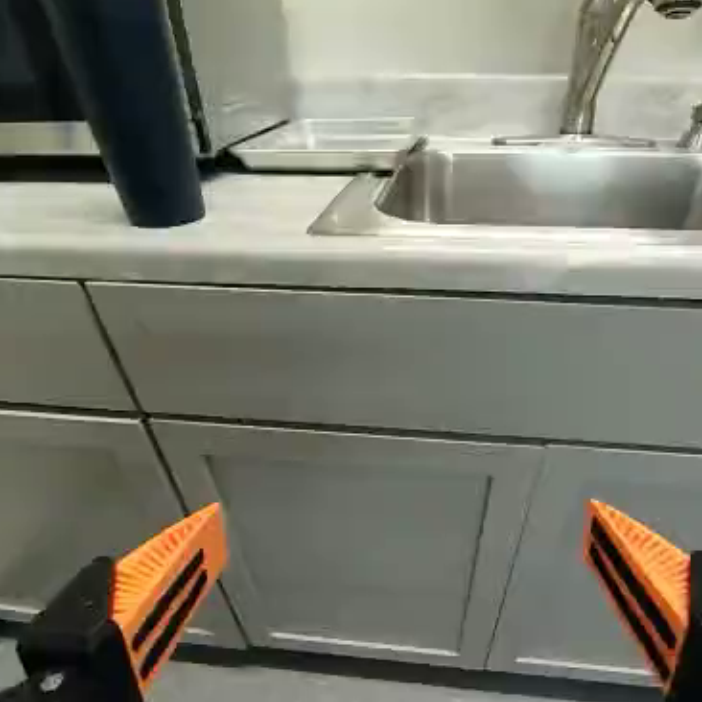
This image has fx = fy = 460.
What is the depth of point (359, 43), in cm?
78.6
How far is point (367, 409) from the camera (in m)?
0.49
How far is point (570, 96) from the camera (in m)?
0.71
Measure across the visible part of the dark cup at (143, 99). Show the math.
Real size ~ 8.0 cm
Edges: (87, 118), (180, 87)
Apparent size = sqrt((180 - 87)**2 + (118 - 87)**2) = 98 px
